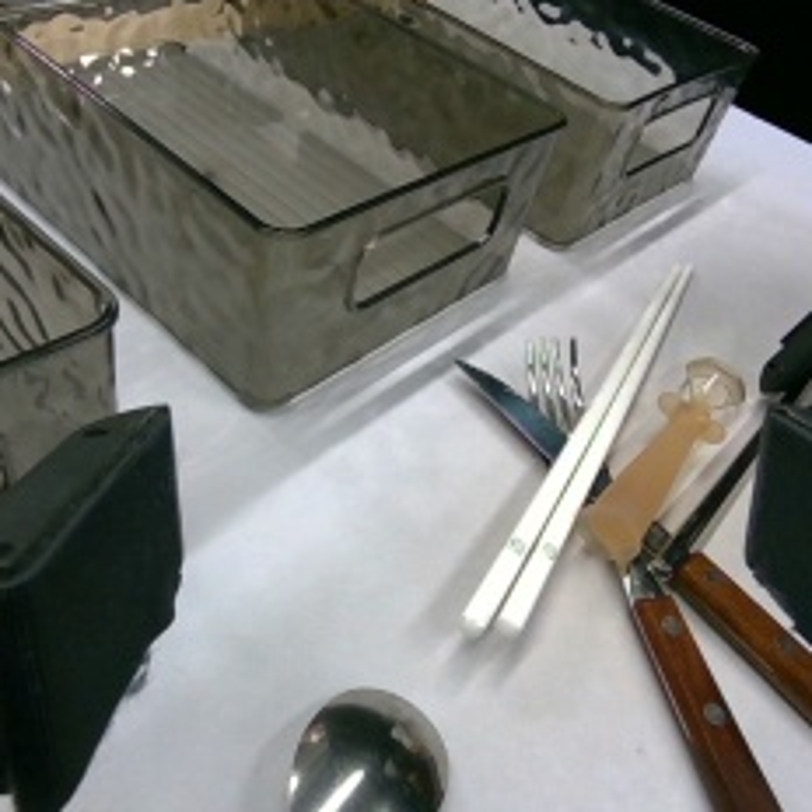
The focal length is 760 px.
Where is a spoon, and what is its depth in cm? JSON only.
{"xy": [372, 750], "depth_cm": 18.4}
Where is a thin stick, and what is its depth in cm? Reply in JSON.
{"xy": [572, 470], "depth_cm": 25.4}
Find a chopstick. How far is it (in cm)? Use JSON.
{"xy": [505, 596], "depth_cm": 21.4}
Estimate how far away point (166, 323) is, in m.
0.278
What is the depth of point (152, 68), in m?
0.417
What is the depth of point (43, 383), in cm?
16.8
